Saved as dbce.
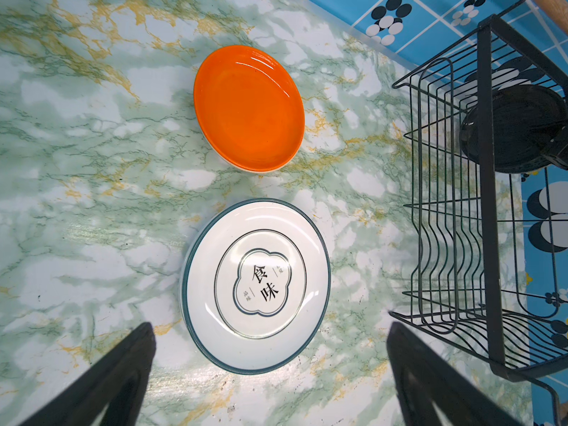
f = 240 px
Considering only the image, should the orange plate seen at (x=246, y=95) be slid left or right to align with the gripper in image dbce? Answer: right
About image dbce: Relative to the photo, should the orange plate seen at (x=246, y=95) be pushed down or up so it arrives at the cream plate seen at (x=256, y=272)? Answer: down
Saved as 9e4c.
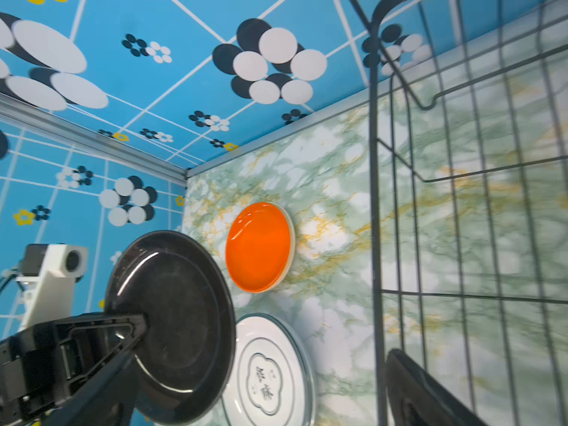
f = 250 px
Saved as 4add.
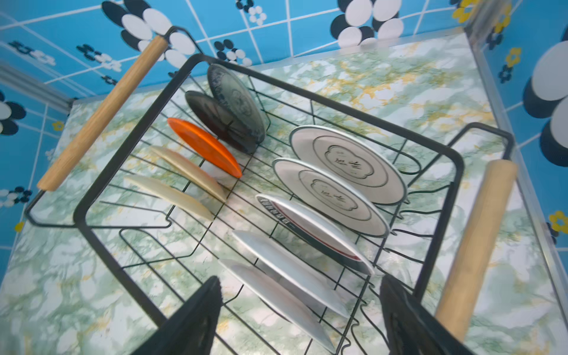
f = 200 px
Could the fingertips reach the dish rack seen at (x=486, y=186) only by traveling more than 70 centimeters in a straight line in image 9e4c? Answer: no
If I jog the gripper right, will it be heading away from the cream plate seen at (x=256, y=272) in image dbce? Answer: yes
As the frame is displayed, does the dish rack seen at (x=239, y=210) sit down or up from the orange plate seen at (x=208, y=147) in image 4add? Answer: down
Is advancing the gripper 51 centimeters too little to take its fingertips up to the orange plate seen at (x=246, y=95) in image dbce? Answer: no
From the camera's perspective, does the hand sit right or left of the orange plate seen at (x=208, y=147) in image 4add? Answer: right
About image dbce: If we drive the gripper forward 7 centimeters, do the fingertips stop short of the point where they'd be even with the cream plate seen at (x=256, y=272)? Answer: yes
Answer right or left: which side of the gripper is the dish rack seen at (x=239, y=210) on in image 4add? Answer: left
